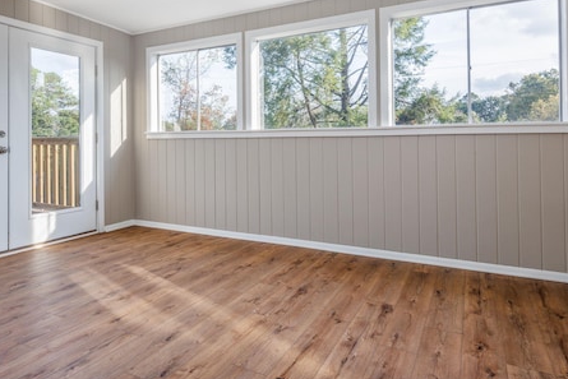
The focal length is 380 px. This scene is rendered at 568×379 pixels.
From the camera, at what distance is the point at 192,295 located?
2644 millimetres

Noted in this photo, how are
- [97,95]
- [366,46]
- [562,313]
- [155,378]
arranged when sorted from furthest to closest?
[97,95] → [366,46] → [562,313] → [155,378]

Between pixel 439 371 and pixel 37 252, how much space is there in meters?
3.53

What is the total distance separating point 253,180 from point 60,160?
211cm

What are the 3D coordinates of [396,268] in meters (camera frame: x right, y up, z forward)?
(0.93, -0.65, 3.35)

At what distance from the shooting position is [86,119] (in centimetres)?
414

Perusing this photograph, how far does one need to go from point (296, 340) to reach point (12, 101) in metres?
3.35

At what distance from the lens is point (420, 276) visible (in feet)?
10.4

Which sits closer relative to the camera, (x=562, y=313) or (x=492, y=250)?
(x=562, y=313)

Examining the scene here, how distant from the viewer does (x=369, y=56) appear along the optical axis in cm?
353

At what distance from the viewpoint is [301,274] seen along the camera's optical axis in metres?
3.14

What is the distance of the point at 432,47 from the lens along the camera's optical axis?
339 cm

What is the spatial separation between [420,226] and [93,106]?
12.2 feet

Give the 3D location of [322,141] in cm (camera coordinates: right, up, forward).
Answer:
(37, 49, 379)

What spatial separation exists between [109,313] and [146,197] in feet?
8.91

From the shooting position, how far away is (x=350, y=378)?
178cm

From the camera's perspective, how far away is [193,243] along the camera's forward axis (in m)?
4.07

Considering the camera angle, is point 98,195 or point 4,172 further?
point 98,195

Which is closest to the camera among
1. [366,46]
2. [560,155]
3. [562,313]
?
[562,313]

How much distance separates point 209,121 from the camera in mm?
4412

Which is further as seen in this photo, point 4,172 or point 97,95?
point 97,95

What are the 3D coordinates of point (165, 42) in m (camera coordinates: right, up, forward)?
(-1.49, 1.84, 4.53)

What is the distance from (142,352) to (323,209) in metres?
2.30
